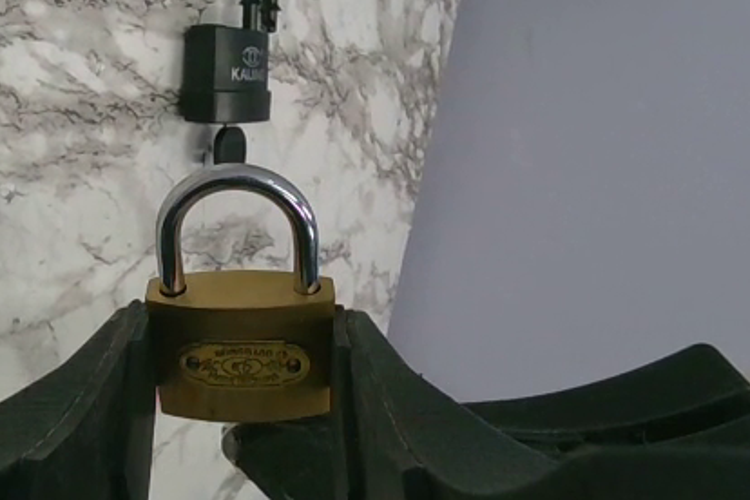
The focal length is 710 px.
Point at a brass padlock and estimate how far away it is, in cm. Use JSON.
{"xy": [241, 337], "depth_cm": 13.6}
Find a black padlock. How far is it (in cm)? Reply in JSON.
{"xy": [225, 57], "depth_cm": 35.0}
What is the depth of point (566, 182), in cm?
71.1
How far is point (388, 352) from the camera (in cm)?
11.4
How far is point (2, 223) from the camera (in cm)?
28.1
